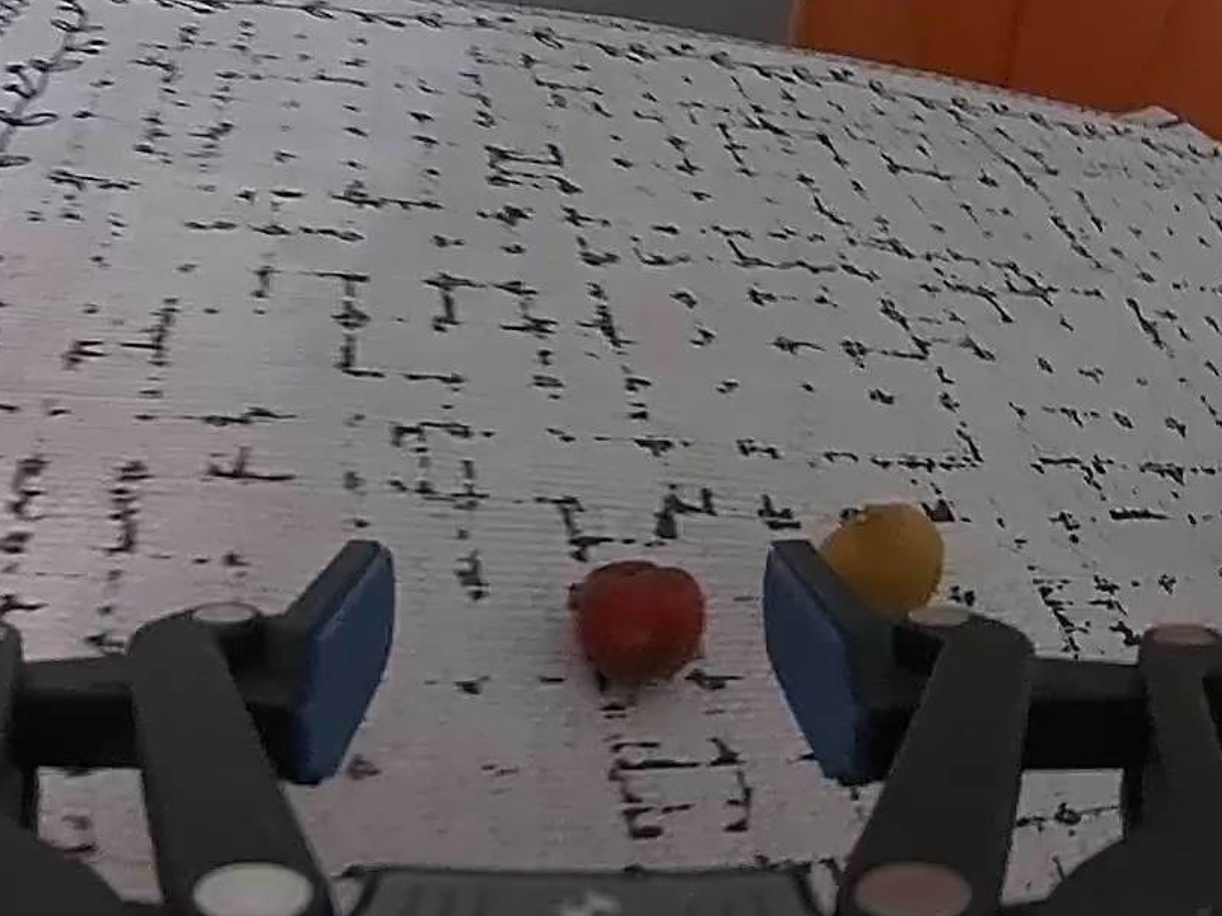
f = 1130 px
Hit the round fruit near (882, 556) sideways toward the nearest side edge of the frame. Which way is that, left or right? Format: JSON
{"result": "right"}

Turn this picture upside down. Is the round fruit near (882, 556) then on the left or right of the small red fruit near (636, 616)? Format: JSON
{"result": "left"}

